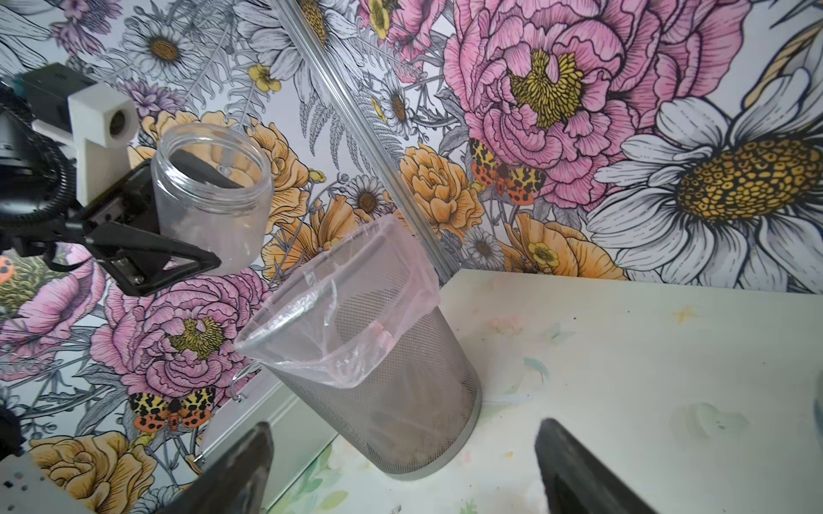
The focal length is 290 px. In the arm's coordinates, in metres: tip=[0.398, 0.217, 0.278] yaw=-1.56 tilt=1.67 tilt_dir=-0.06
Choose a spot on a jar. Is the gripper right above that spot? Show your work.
Jar: at (212, 211)
Where the gripper would land: below the picture
Offset right in the picture ≈ -0.103 m
Offset up in the picture ≈ 0.155 m
Picture right, in the arm's axes = (cos(yaw), sin(yaw)) = (cos(-1.56), sin(-1.56)) = (0.011, -1.000)
Picture up, in the arm's axes = (-sin(yaw), cos(yaw)) = (1.000, 0.011)
Move = offset right * picture right + offset up * picture up = -0.103 * (0.011, -1.000) + 0.155 * (1.000, 0.011) = (0.154, 0.105) m
New position = tip + move = (0.398, 0.217) + (0.154, 0.105) = (0.552, 0.322) m
Length of the move = sqrt(0.154^2 + 0.105^2) = 0.186 m
Lined up (within 0.02 m)? 0.186 >= 0.02, so no
